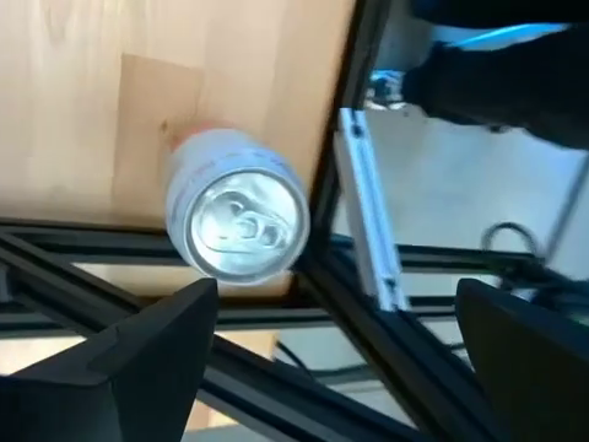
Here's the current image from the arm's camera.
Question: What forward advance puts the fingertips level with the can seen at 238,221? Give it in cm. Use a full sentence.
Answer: Projected onto the approach axis, the distance from the fingertips to the can seen at 238,221 comes to 8.7 centimetres.

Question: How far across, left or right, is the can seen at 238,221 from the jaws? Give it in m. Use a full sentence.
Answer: The horizontal offset in the image from the tool tip to the can seen at 238,221 is 0.040 metres to the left.

